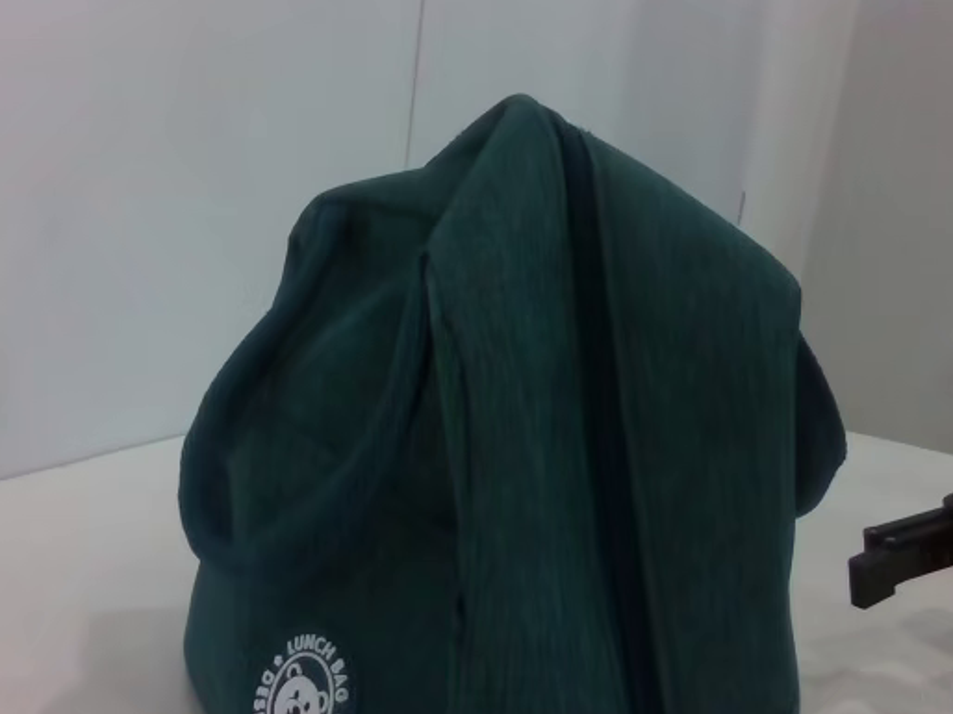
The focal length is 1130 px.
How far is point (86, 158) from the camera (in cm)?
55.3
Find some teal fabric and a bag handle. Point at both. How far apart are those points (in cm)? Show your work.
Teal fabric: at (525, 384), depth ≈ 25.4 cm
Bag handle: at (282, 553), depth ≈ 28.7 cm
Offset across the image ≈ 7.3 cm
Depth offset = 28.7 - 25.4 = 3.3 cm
Distance = √(offset across the image² + depth offset²) = √(7.3² + 3.3²) = 8.0 cm
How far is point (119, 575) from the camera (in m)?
0.48
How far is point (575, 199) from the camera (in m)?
0.28
